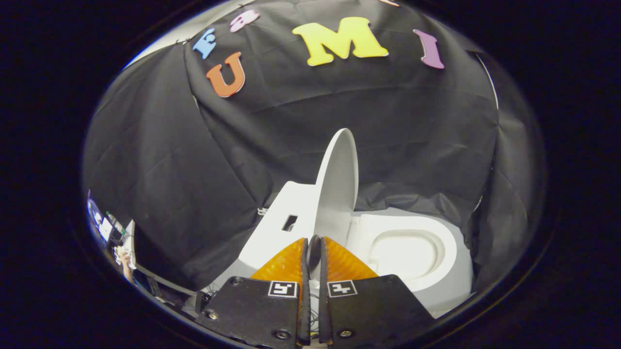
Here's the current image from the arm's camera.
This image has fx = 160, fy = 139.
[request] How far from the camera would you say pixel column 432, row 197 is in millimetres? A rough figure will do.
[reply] 890 millimeters.
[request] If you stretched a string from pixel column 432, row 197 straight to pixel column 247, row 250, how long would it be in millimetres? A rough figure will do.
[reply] 1170 millimeters.
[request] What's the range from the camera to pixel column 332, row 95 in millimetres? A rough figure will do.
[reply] 699 millimeters.
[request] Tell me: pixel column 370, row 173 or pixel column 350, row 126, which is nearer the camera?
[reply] Pixel column 350, row 126.
